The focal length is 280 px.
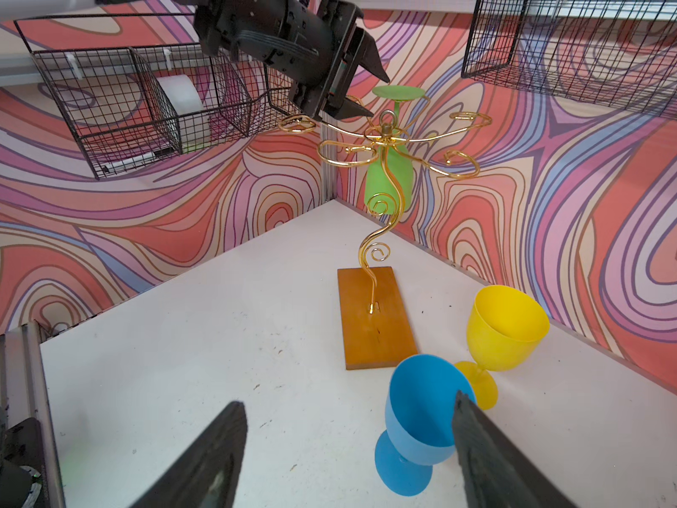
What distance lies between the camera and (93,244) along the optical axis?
1.832 ft

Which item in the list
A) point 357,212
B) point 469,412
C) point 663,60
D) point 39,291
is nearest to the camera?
point 469,412

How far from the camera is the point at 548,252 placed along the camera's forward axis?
53.3 cm

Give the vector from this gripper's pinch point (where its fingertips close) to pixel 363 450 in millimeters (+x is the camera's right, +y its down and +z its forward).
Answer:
(33, 198, 288)

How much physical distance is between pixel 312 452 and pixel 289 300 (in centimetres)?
26.2

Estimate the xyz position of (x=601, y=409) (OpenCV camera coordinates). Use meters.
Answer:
(0.399, 0.220, 0.421)

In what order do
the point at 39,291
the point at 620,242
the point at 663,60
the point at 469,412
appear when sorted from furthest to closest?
1. the point at 39,291
2. the point at 620,242
3. the point at 663,60
4. the point at 469,412

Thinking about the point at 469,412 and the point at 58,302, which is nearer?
the point at 469,412

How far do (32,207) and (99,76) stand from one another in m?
0.234

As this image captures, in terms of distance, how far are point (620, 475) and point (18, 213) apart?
0.951 m

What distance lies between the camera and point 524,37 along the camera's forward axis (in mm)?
444

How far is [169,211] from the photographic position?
0.628 metres

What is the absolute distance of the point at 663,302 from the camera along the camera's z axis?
43.8 cm

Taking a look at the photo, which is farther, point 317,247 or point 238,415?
point 317,247

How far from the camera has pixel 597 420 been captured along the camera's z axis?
16.11 inches

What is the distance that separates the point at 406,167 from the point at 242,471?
46.0 cm

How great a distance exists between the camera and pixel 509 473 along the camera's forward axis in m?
0.061

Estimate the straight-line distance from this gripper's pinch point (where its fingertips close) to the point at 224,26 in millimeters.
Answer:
273

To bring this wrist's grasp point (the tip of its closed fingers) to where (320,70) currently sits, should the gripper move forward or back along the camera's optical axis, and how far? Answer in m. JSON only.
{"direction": "forward", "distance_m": 0.188}

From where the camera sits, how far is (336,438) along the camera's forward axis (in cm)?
39.4

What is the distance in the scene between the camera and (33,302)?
1.734ft

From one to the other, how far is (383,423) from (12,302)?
0.662m

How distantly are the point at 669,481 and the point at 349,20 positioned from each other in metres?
0.639

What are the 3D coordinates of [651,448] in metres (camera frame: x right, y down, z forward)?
(0.433, 0.251, 0.382)

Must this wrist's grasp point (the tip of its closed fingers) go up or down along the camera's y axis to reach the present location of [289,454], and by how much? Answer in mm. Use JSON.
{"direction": "down", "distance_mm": 200}

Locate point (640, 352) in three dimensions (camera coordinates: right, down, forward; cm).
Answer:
(52.6, 15.9, 48.1)
